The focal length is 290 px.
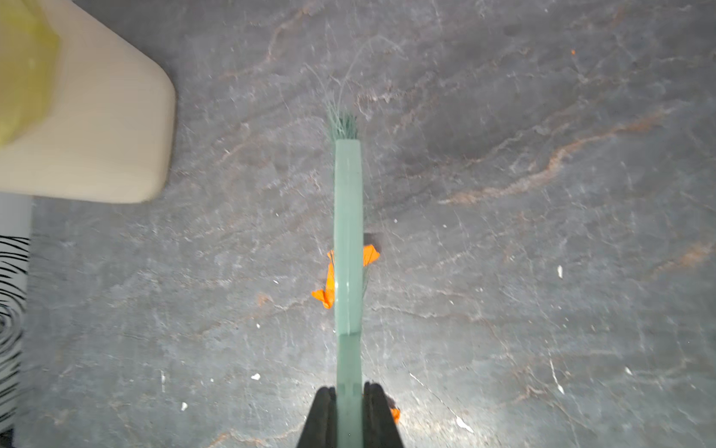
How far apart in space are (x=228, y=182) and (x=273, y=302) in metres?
0.151

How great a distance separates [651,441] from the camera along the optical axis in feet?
0.711

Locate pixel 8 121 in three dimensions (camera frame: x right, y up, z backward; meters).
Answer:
(-0.276, 0.076, -0.220)

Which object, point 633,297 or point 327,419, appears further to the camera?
point 633,297

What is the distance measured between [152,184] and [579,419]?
50.5cm

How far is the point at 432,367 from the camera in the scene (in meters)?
0.266

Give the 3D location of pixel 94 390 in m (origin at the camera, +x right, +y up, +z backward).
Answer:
(-0.386, -0.229, -0.397)

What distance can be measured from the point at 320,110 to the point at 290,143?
48mm

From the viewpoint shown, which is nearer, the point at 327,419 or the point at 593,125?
the point at 327,419

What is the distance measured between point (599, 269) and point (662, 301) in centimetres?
4.4

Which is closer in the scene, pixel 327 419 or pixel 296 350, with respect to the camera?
pixel 327 419

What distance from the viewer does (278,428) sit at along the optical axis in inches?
12.06

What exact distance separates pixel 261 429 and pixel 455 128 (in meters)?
0.364

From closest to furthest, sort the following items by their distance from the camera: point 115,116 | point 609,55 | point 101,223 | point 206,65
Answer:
1. point 609,55
2. point 115,116
3. point 206,65
4. point 101,223

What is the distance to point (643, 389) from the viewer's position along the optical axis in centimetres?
22.1

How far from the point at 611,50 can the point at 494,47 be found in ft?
0.288

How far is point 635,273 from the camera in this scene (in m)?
0.230

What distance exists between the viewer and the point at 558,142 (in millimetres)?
253

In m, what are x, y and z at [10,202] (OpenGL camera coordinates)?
(-0.617, 0.035, -0.488)

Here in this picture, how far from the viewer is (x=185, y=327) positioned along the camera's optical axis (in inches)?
14.03

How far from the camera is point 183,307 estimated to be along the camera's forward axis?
359mm

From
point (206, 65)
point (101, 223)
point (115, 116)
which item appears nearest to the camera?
point (115, 116)

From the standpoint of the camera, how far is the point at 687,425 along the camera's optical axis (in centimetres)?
21.2
